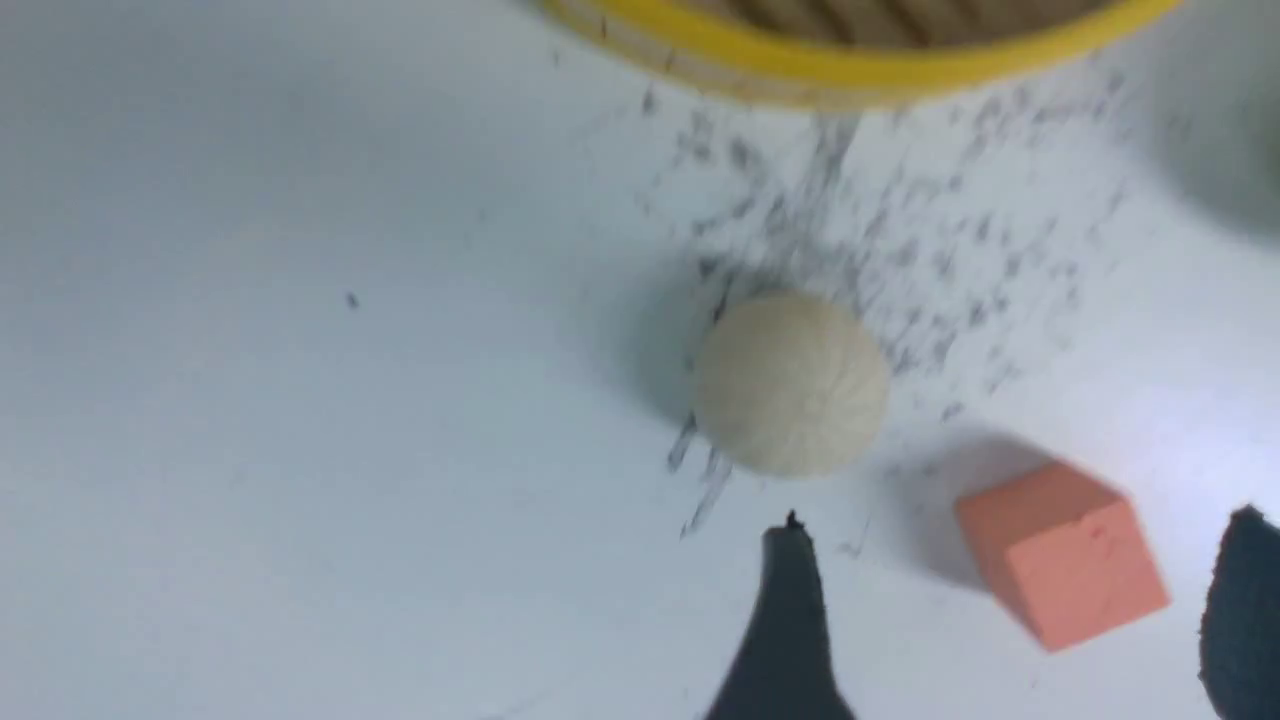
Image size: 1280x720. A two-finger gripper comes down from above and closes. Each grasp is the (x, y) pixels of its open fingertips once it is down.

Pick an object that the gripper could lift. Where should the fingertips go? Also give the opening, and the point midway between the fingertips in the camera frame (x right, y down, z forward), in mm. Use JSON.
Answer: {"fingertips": [[673, 292], [888, 482]], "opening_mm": 86, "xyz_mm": [36, 4, 266]}

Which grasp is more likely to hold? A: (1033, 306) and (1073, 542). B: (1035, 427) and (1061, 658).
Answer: B

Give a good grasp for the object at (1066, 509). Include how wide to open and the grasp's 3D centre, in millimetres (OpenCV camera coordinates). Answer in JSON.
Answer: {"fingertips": [[945, 582], [1143, 507]], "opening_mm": 63, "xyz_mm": [116, 51, 274]}

